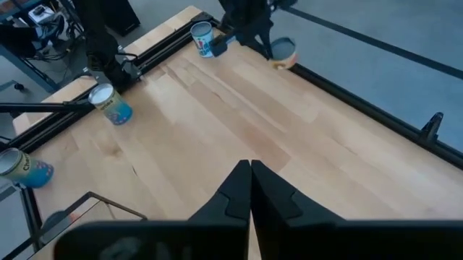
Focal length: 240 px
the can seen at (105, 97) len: 11.7 cm
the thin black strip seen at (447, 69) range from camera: 152.1 cm
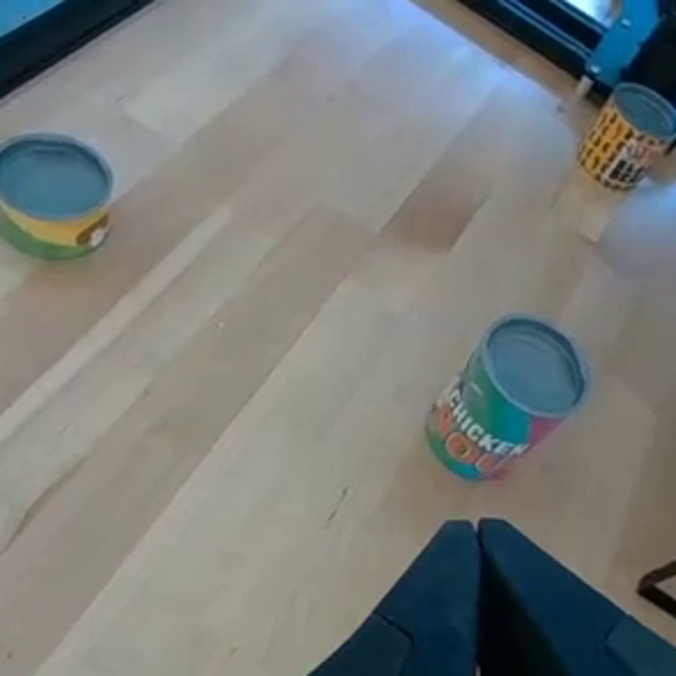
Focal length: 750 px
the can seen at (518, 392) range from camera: 39.3 cm
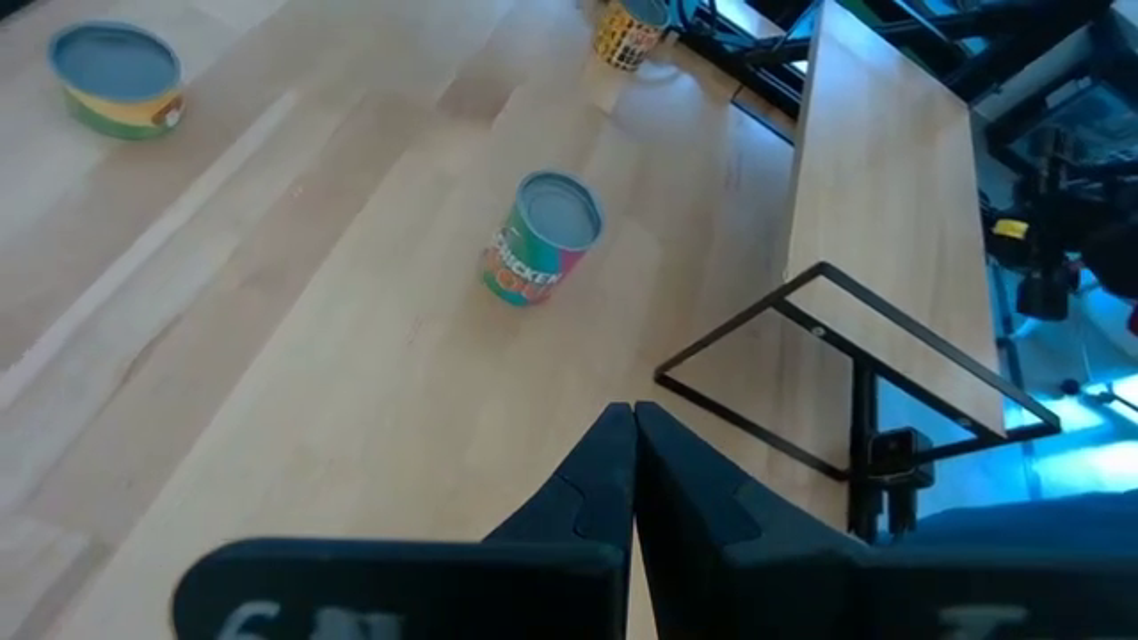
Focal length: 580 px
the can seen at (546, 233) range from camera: 38.0 cm
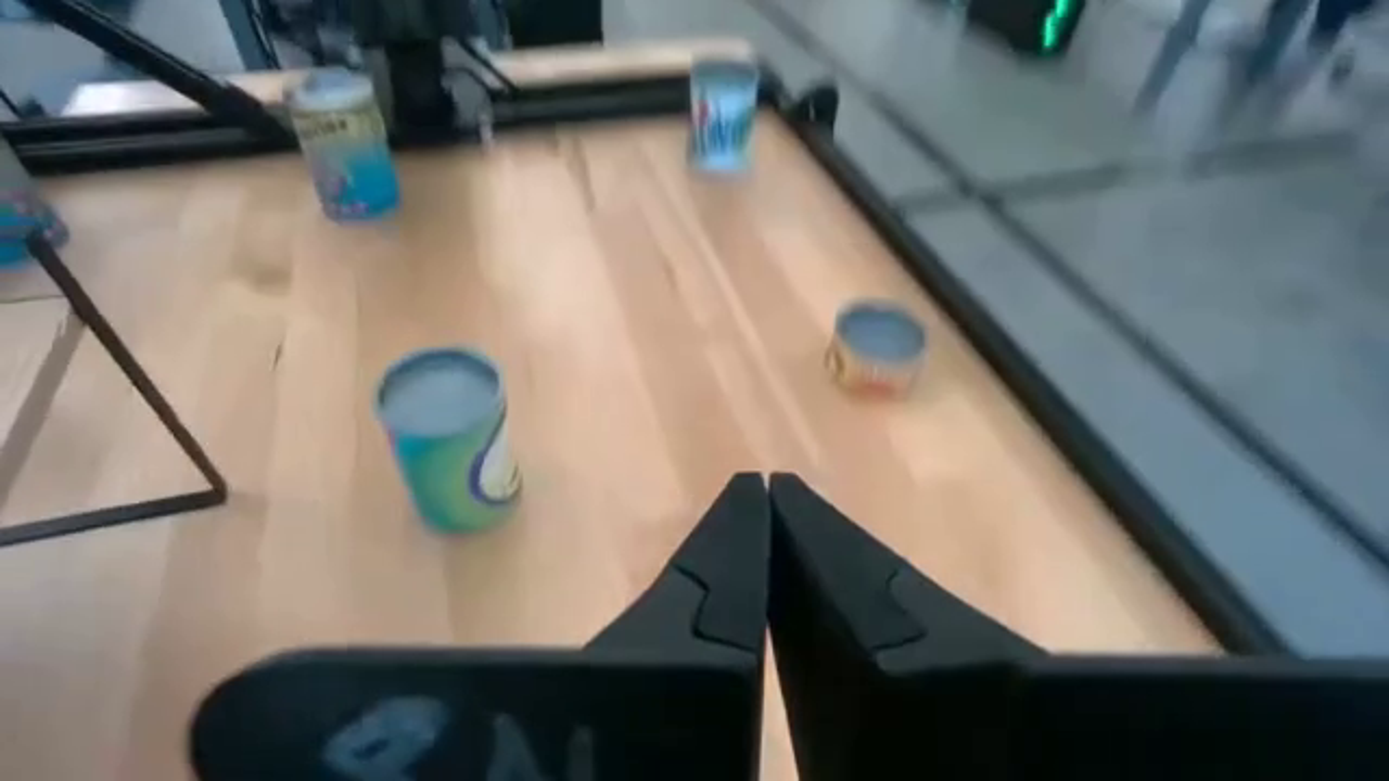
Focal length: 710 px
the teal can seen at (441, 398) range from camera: 36.0 cm
